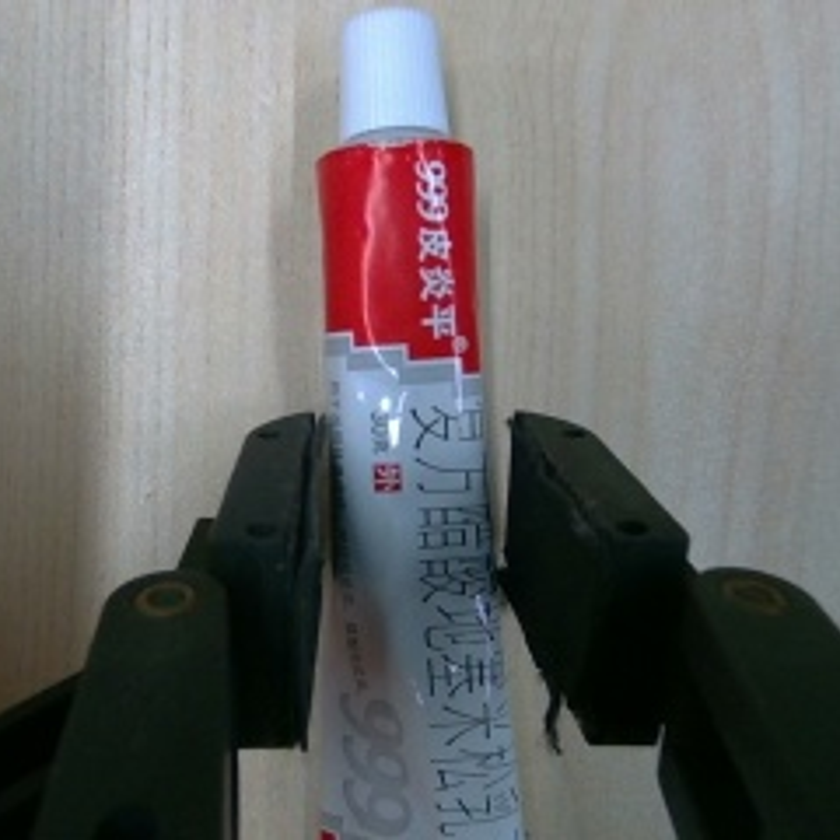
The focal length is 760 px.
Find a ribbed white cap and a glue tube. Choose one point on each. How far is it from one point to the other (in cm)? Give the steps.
Ribbed white cap: at (390, 36), depth ≈ 9.6 cm
Glue tube: at (414, 715), depth ≈ 10.0 cm
Gap across the image ≈ 8.8 cm
Depth gap = 10.0 - 9.6 = 0.4 cm
Total distance = sqrt(gap across the image^2 + depth gap^2) = sqrt(8.8^2 + 0.4^2) = 8.8 cm
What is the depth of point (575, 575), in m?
0.075
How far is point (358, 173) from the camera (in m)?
0.094
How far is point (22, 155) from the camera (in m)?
0.114
